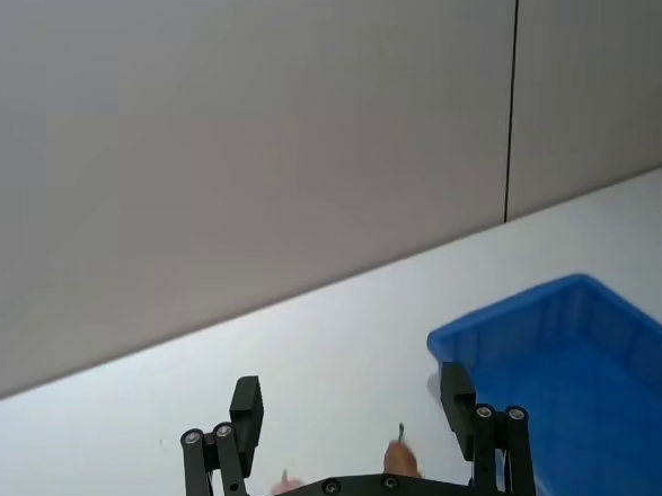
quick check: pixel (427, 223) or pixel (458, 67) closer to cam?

pixel (458, 67)

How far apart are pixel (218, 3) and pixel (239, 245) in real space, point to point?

250 mm

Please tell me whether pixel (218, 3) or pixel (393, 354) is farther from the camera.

pixel (393, 354)

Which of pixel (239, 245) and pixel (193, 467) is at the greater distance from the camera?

pixel (239, 245)

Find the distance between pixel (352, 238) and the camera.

567 mm

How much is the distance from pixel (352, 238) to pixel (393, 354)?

161 mm

